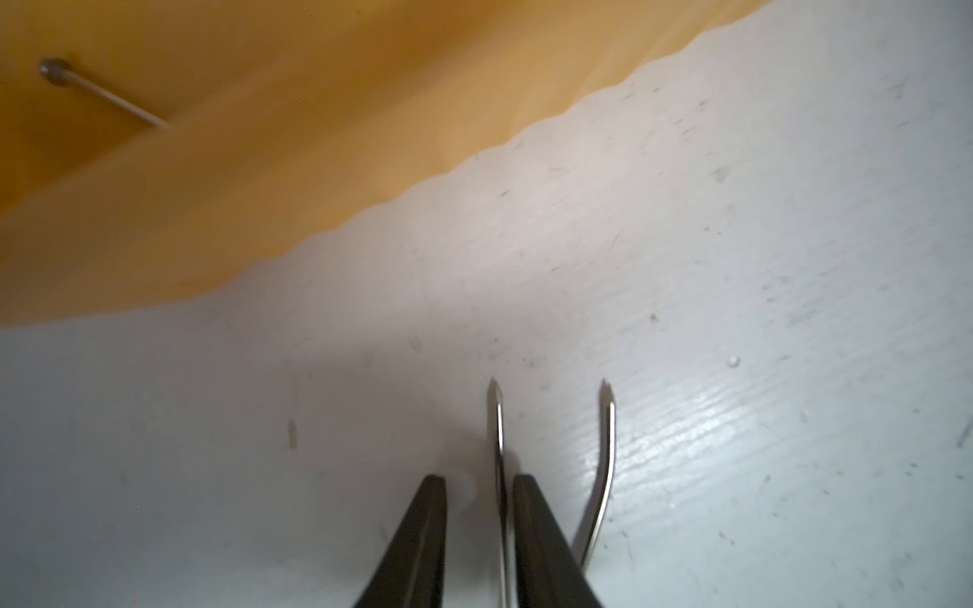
### How far are the tips of the gripper jaws from the straight nail at (498, 431)? Tell me briefly.
I'd put it at 2.0 centimetres.

### How far from the camera would you say the bent nail at (606, 463) is? Tell me briefly.
Roughly 8.8 centimetres from the viewpoint.

### Measure the sideways offset of the bent nail at (606, 463) from the jaws. Tell me briefly.
3.2 centimetres right to line up with the bent nail at (606, 463).

